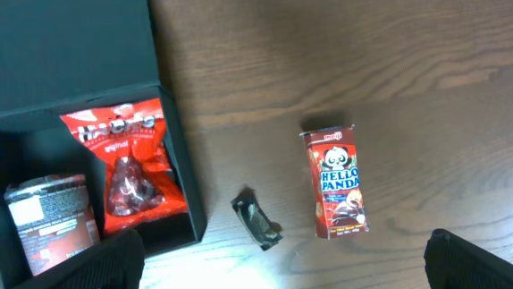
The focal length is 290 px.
Please report the distance between the lens and the Hello Panda box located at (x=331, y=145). Give it in millimeters.
=> 376 millimetres.
Relative to my fingertips, how far to the side is the Hello Panda box? Give it in millimeters.
=> Right by 60 millimetres.
